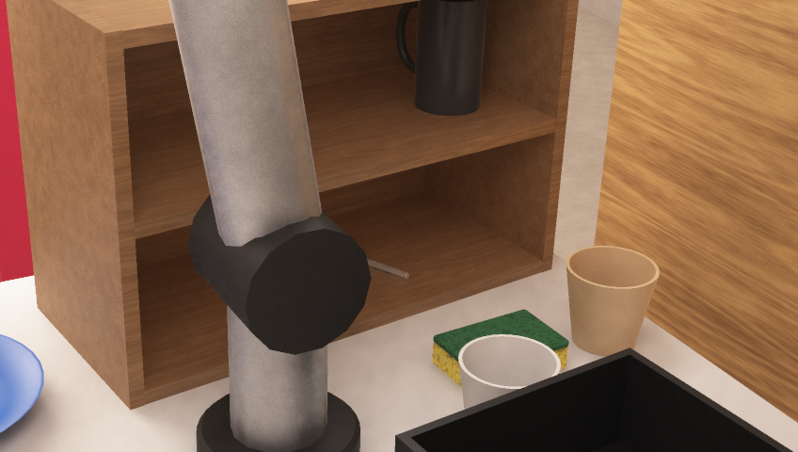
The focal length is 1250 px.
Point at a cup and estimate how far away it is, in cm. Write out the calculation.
Pixel: (608, 307)
Edge pixels: (584, 350), (619, 247)
Size in the image = √((619 − 584)² + (350 − 247)²) = 109 px
Physical size ≈ 10.3 cm
Distance = focal length × physical size / size in the image = 1250 × 10.3 / 109 = 118.1 cm
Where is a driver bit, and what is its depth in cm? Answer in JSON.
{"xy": [388, 269], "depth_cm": 123.5}
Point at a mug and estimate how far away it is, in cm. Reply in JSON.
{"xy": [445, 54], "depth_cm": 117.9}
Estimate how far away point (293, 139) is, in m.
0.828
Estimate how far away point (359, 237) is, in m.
1.308
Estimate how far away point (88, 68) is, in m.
0.934
